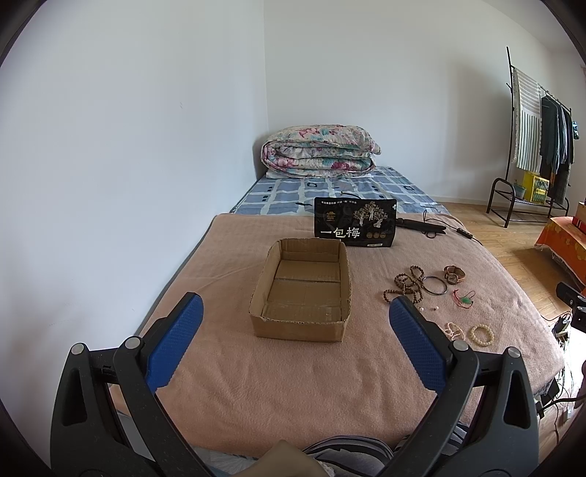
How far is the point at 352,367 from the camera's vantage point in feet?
1.032

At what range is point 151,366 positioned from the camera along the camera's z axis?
0.059 metres

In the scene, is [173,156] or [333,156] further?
[333,156]

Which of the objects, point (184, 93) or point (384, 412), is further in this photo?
point (184, 93)

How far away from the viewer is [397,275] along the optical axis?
51.2cm

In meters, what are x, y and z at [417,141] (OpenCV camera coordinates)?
(1.073, -0.785, 1.644)

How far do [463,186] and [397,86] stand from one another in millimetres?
1163

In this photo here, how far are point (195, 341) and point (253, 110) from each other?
1.310 meters

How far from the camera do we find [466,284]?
0.443 m

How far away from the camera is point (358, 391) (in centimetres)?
27.2

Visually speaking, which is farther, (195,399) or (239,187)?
(239,187)

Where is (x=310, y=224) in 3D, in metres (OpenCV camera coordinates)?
(0.058, -0.024, 0.777)

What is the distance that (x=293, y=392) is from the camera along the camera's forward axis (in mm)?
281

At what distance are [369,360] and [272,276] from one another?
11.22 inches

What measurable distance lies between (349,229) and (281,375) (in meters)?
0.432

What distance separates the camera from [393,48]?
128.2cm

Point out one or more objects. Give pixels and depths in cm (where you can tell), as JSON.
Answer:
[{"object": "cream bead bracelet", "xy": [482, 335]}, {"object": "empty cardboard box", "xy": [303, 289], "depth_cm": 48.6}, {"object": "brown bead necklace", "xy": [405, 284]}]

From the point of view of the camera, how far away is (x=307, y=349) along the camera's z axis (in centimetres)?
35.3
